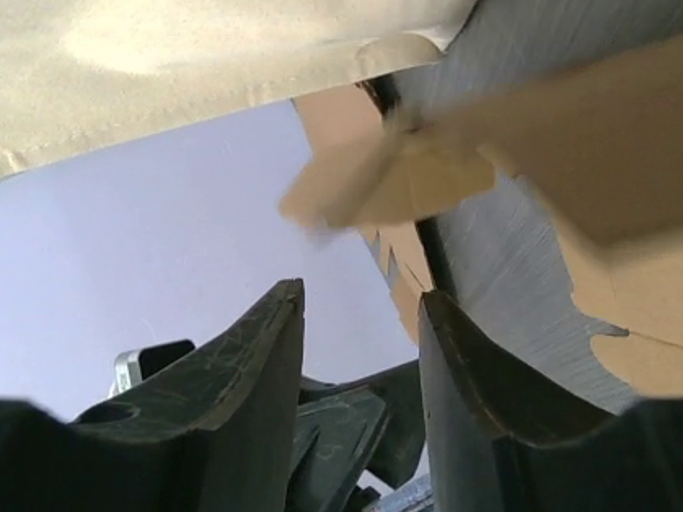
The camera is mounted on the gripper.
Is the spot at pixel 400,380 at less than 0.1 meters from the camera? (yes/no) no
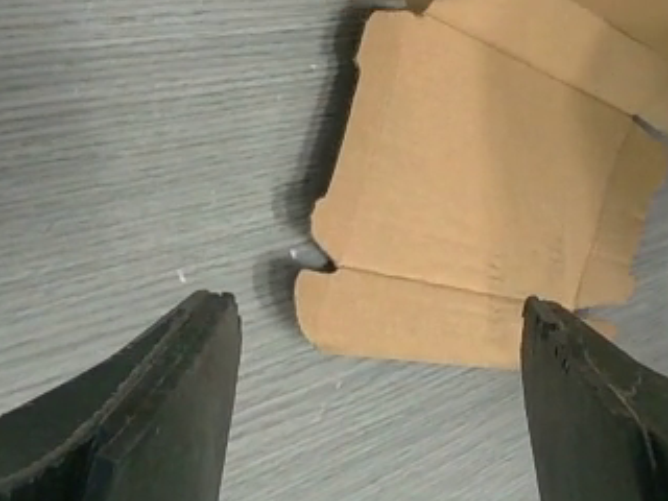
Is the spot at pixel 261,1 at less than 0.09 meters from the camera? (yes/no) no
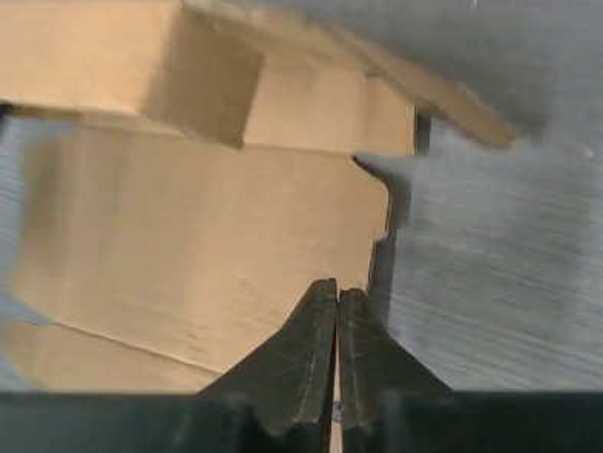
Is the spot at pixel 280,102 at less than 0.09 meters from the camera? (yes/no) no
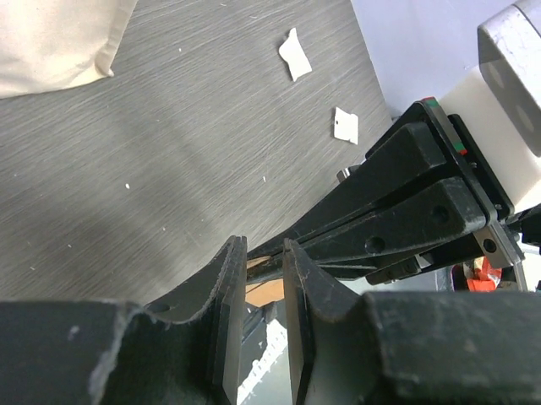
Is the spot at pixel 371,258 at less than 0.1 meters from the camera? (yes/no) no
